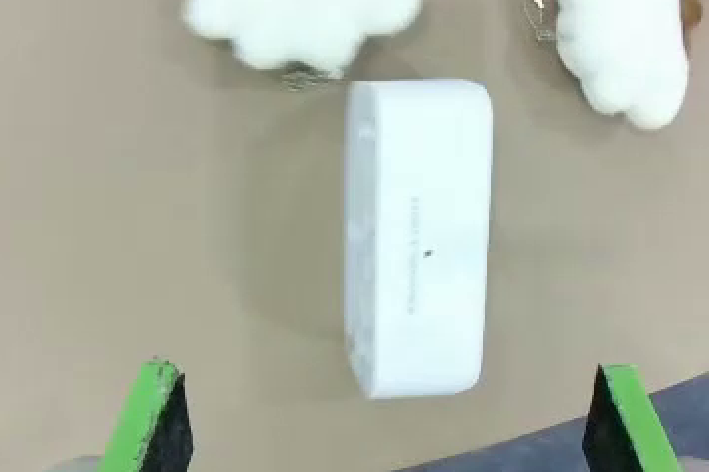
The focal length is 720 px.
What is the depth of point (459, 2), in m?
0.35
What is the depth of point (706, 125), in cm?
39.5
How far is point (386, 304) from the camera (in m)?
0.28
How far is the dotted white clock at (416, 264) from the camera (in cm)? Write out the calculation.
Physical span ≈ 13.0 cm
Edge pixels: (414, 396), (419, 82)
Span in the image = √((419 − 414)² + (396 − 82)²) = 314 px
Distance from the camera = focal length × physical span / span in the image = 720 × 13.0 / 314 = 29.8 cm
